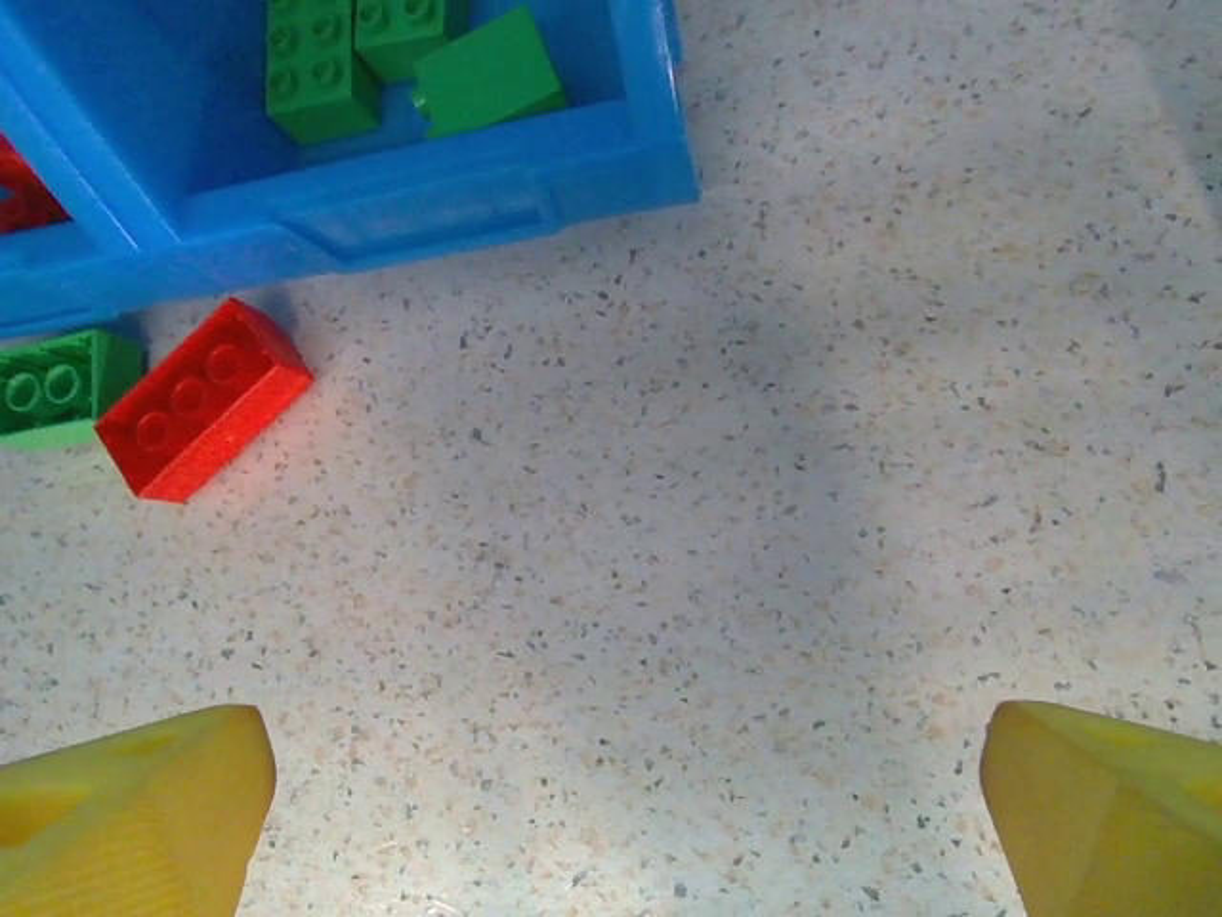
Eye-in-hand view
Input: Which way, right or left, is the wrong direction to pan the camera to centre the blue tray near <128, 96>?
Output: right
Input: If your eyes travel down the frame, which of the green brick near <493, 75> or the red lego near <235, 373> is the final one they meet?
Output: the red lego
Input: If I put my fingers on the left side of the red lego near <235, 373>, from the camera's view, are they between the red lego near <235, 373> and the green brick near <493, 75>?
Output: no
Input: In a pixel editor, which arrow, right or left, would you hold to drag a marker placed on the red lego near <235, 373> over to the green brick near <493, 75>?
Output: right
